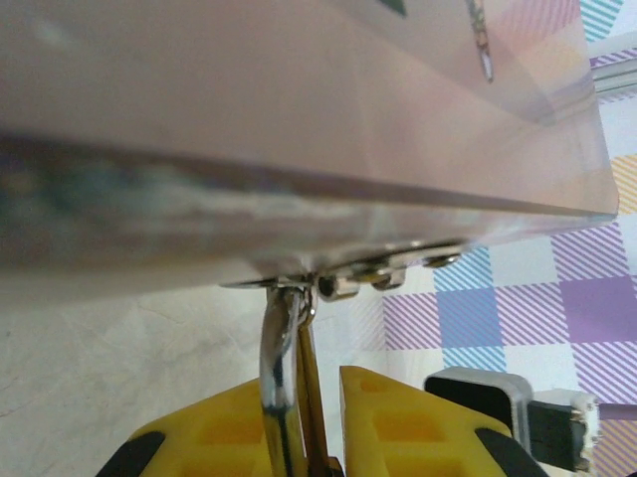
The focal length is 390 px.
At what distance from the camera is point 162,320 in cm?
16.8

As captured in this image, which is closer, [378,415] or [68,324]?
[378,415]

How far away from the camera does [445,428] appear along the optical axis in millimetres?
65

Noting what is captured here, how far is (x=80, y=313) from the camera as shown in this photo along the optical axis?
13.3 centimetres

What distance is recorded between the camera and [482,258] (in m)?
0.613

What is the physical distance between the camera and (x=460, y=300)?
24.10 inches

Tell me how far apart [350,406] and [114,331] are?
0.109 m

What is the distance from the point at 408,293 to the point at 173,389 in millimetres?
523

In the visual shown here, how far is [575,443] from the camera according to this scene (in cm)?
15.3

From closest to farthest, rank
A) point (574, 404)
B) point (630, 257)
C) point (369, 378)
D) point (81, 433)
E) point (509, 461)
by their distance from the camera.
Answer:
1. point (509, 461)
2. point (369, 378)
3. point (81, 433)
4. point (574, 404)
5. point (630, 257)

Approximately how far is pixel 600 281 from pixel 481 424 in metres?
0.617

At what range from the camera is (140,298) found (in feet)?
0.520

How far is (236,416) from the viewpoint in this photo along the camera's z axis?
0.070 m

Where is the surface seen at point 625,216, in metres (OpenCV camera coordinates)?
(0.448, -0.034, 0.554)

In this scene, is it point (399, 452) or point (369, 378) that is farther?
point (369, 378)

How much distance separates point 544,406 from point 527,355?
467mm

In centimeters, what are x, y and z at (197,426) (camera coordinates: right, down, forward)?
(-2.0, 3.2, 6.6)
